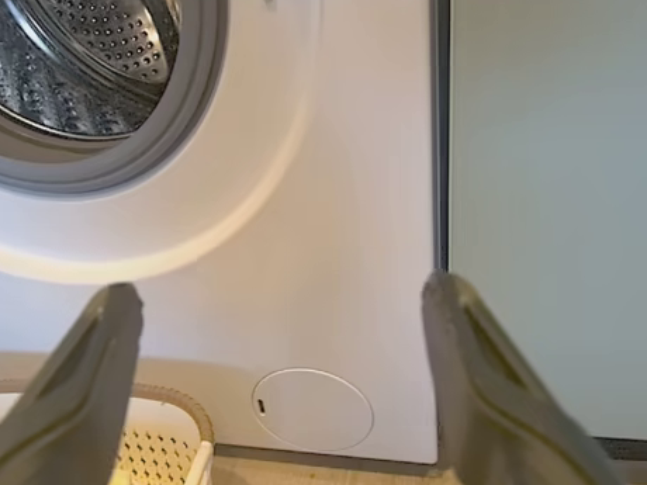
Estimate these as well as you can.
The camera's distance to the surface at (x=542, y=284) comes out to 509 millimetres.
Seen from the camera, the surface at (x=400, y=6) lies at a depth of 408 millimetres.
Measured from the camera, the farther of the surface at (x=355, y=456) and the surface at (x=338, y=51) is the surface at (x=355, y=456).
